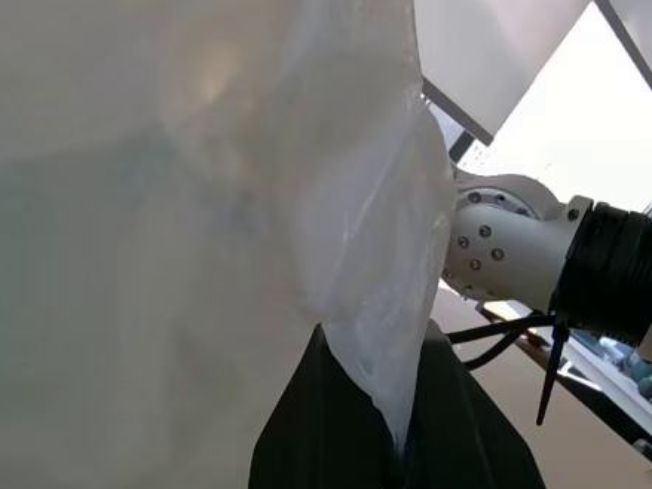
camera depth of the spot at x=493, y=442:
2.5 in
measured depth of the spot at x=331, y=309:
3.0 in
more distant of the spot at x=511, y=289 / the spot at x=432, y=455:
The spot at x=511, y=289
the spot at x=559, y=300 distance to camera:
10.3 in
